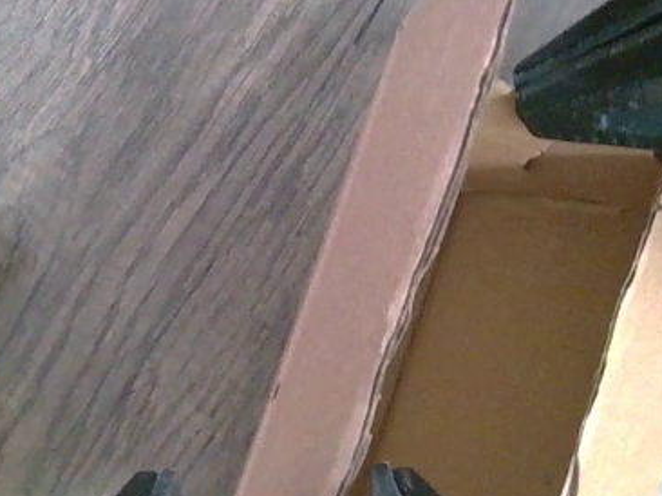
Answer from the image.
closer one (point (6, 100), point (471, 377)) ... Point (471, 377).
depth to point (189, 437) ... 25.1 centimetres.
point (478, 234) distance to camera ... 22.8 centimetres.
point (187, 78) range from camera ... 26.3 centimetres.
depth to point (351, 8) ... 26.5 centimetres.
